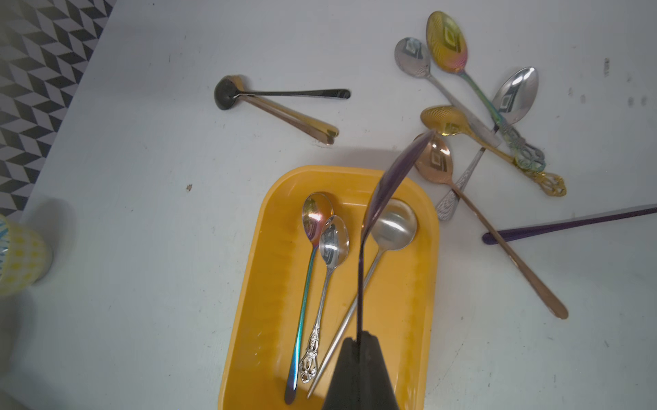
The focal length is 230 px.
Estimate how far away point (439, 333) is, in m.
0.23
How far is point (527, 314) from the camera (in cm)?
21.7
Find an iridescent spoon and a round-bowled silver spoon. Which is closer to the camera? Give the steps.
Iridescent spoon: at (446, 40), depth ≈ 27.1 cm
Round-bowled silver spoon: at (395, 225), depth ≈ 22.2 cm
Compare the depths: 22.2 < 27.1
Closer: round-bowled silver spoon
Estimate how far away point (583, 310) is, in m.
0.21
